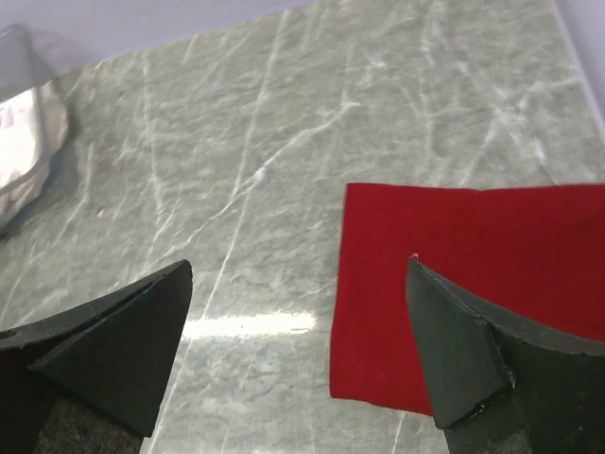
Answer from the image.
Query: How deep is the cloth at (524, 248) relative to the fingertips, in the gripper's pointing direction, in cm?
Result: The axial distance from the jaws to the cloth at (524, 248) is 12.1 cm.
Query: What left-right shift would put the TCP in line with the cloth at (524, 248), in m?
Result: The left-right offset of the cloth at (524, 248) with respect to the end effector is 0.202 m right.
